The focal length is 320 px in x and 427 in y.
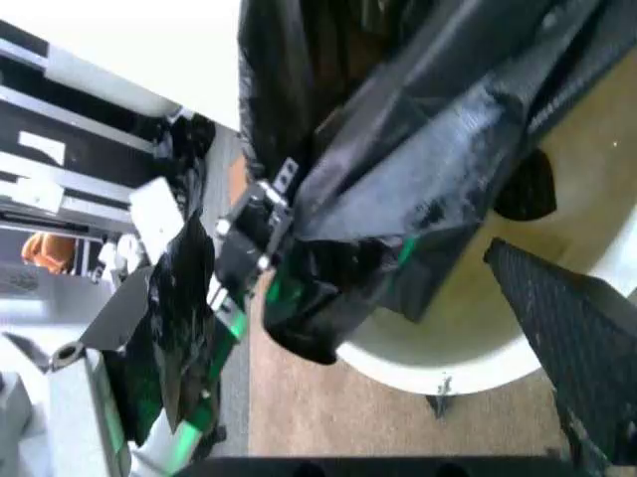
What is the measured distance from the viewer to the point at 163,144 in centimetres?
110.1

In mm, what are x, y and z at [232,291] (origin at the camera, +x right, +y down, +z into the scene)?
(-55, 26, 217)

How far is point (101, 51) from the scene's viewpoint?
2.221ft

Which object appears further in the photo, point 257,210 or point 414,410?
point 414,410

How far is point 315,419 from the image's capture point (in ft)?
2.128

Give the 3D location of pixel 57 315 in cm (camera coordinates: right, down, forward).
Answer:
(-117.0, 25.6, 145.9)

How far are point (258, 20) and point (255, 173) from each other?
0.279 feet

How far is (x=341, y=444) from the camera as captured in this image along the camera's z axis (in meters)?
0.590

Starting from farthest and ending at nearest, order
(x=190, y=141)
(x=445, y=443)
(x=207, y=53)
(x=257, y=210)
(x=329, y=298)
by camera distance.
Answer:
1. (x=190, y=141)
2. (x=207, y=53)
3. (x=445, y=443)
4. (x=257, y=210)
5. (x=329, y=298)

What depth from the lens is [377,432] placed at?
53.9cm

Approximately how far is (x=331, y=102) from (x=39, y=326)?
1660 millimetres

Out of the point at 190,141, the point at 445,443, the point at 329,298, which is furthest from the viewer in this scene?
the point at 190,141

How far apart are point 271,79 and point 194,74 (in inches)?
22.53

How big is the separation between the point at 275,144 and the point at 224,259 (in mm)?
95

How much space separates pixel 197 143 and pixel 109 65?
1.522 feet

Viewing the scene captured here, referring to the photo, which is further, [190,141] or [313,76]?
[190,141]

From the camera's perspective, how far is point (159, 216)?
23.1 cm

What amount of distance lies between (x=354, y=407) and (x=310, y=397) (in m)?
0.119

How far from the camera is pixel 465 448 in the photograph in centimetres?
43.2

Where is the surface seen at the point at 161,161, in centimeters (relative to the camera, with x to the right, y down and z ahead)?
(-53.7, -20.8, 113.1)

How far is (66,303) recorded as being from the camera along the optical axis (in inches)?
60.18

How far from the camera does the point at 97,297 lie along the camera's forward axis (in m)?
1.661
